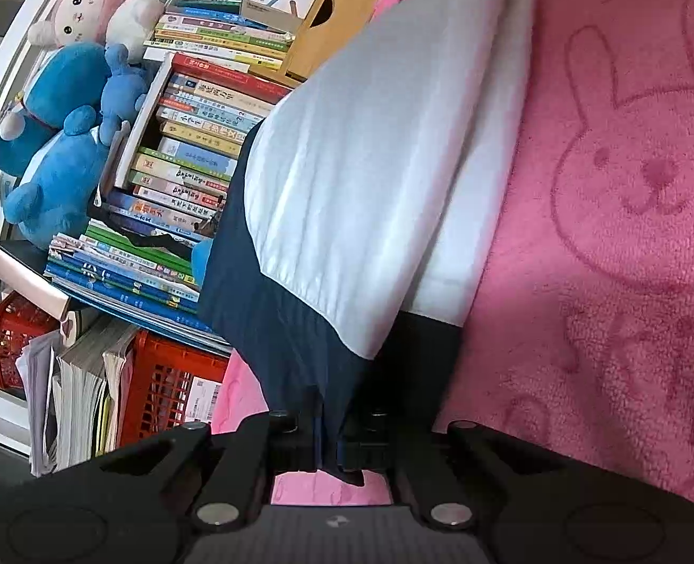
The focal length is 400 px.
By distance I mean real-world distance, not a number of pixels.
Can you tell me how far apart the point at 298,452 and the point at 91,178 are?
495mm

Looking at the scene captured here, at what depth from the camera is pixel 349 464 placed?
0.322ft

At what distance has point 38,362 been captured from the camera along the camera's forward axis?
36.6 cm

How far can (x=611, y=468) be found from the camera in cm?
6.4

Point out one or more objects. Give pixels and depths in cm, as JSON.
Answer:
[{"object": "pink rabbit-print blanket", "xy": [630, 224], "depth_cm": 7.9}]

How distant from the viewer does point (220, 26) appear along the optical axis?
1.559ft

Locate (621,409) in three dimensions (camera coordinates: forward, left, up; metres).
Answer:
(0.067, -0.059, -0.026)

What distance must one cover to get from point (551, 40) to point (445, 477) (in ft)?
0.517

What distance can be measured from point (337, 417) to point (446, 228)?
6.7cm

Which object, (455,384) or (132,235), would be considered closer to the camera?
(455,384)

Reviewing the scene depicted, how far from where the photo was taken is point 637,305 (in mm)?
72

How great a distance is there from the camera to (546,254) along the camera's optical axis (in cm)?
10.3

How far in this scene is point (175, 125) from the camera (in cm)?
46.6

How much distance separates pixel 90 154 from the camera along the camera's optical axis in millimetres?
423

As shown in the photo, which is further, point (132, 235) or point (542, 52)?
point (132, 235)

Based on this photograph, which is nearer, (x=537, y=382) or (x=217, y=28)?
(x=537, y=382)

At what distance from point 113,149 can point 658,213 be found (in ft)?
1.756

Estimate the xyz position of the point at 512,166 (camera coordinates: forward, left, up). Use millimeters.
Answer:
(125, -57, 40)
